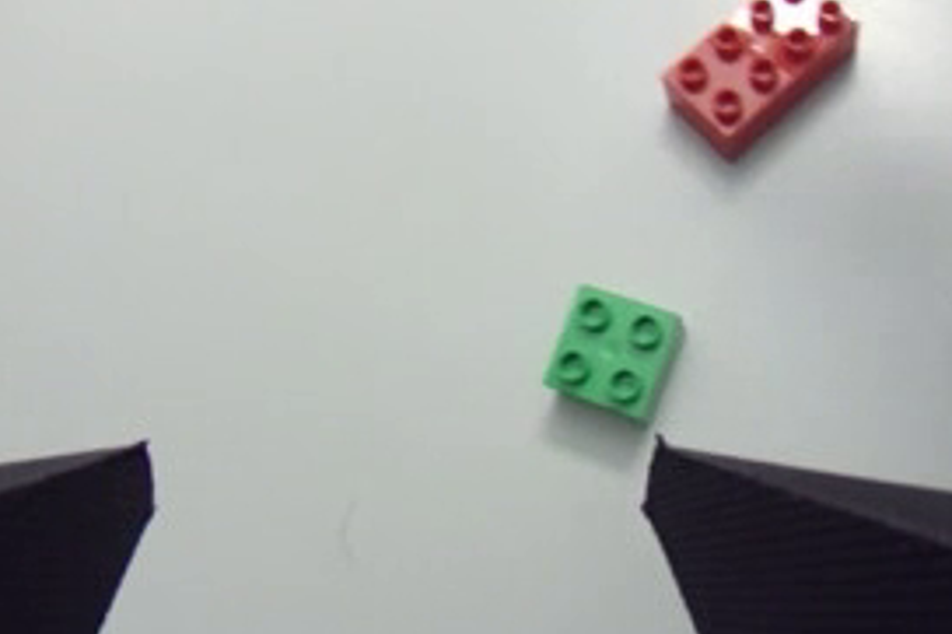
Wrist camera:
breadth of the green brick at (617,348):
3.3 cm
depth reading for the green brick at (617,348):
21.5 cm
